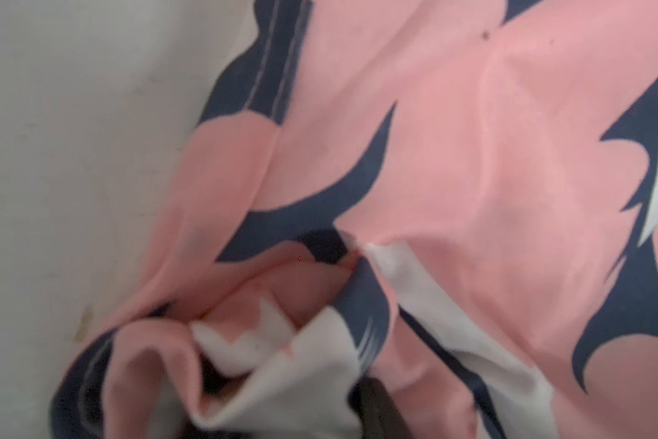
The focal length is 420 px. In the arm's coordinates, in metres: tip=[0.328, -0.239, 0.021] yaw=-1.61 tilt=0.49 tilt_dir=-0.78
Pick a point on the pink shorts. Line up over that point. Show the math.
Pink shorts: at (452, 87)
Going straight down, the gripper lands at: (301, 398)
Offset right in the picture ~ 0.032 m
Offset up in the picture ~ 0.066 m
Picture right, in the arm's axes = (cos(yaw), sin(yaw)) = (cos(-1.61), sin(-1.61)) = (-0.039, -0.999)
Picture up, in the arm's axes = (-sin(yaw), cos(yaw)) = (0.999, -0.039)
Move = offset right * picture right + offset up * picture up = 0.032 * (-0.039, -0.999) + 0.066 * (0.999, -0.039) = (0.065, -0.035) m
Goal = tip + move = (0.328, -0.239) + (0.065, -0.035) = (0.393, -0.274) m
Distance to move = sqrt(0.065**2 + (-0.035)**2) = 0.074 m
Lined up before the move (within 0.02 m)? 0.074 >= 0.02, so no
